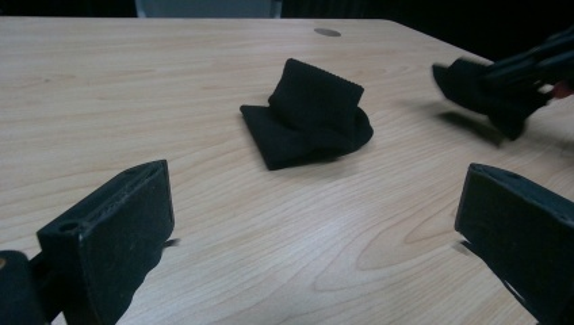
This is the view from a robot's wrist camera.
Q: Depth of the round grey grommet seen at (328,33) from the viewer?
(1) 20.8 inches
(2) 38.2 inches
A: (1) 20.8 inches
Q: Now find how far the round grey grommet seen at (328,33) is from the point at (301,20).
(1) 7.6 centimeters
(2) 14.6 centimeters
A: (1) 7.6 centimeters
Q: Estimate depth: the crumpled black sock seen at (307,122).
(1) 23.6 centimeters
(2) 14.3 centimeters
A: (1) 23.6 centimeters
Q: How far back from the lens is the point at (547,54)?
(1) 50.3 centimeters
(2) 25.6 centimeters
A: (2) 25.6 centimeters
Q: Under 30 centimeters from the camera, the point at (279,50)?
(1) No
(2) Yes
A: (1) No
